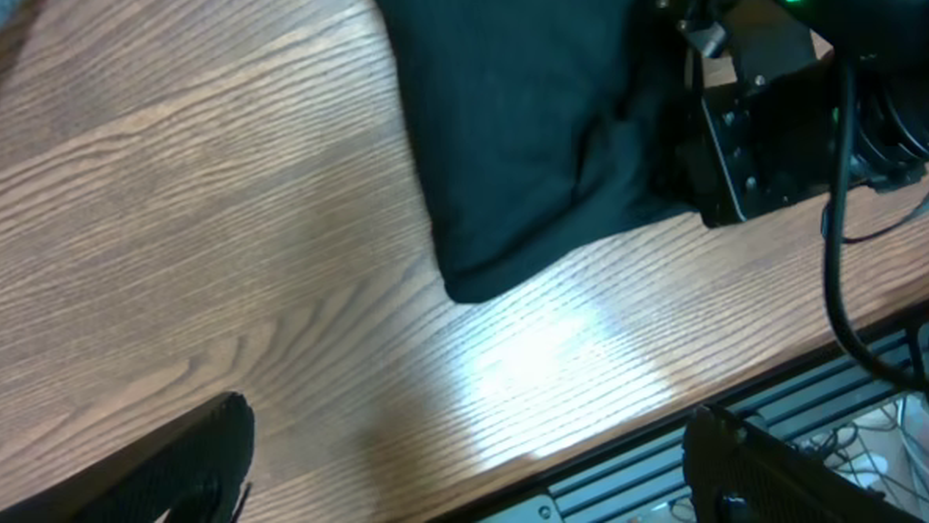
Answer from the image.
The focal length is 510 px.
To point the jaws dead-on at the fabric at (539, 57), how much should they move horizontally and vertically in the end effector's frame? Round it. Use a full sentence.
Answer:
Aligning the claw with the fabric at (539, 57) in the tool frame takes 0.04m right and 0.04m up.
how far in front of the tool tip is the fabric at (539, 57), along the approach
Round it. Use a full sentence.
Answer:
Along the gripper's pointing direction, the fabric at (539, 57) lies ahead of the fingertips by 0.27m.
